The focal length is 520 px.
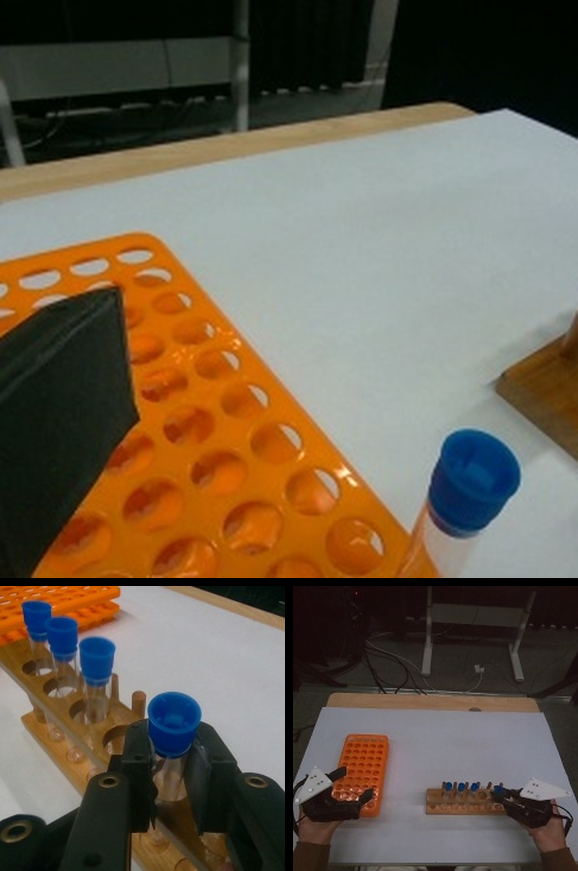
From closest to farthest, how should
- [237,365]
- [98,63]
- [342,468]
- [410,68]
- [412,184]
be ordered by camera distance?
[342,468] < [237,365] < [412,184] < [410,68] < [98,63]

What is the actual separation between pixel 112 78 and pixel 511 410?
1.74 metres

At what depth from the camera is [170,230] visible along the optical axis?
0.38 metres

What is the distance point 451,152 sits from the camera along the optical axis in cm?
54.3

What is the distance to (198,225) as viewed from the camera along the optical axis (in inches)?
15.47

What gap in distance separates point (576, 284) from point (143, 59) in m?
1.67

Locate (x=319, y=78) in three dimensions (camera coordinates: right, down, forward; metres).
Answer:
(0.154, -1.056, 2.616)

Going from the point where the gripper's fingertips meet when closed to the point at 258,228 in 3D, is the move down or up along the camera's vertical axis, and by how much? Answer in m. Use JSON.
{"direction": "up", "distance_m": 0.053}

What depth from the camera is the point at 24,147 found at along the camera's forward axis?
1.86 m

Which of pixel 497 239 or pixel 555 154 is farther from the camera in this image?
pixel 555 154

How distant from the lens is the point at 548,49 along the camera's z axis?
1.09m

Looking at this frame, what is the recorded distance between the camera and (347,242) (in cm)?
39.0

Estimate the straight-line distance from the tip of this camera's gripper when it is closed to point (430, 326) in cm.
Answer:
21.8

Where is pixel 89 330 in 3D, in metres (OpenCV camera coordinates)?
(-0.028, 0.006, 0.077)

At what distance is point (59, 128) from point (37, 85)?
16.57 inches

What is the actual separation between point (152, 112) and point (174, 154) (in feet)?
6.10

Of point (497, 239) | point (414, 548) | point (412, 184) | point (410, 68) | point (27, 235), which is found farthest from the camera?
point (410, 68)

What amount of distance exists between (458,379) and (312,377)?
8.2cm

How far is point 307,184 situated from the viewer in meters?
0.46

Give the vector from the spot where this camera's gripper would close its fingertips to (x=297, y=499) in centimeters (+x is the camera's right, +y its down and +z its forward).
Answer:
(-1.6, 6.4, 6.5)

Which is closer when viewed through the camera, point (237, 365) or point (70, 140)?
point (237, 365)

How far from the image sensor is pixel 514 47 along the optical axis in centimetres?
116.5

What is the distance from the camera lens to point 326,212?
420mm

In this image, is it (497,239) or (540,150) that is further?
(540,150)

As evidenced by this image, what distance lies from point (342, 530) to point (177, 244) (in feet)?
0.82

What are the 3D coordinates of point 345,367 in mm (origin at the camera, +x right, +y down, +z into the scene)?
(31, 43, 286)

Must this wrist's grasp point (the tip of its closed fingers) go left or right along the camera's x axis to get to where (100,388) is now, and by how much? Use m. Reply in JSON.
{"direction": "left", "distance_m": 0.047}
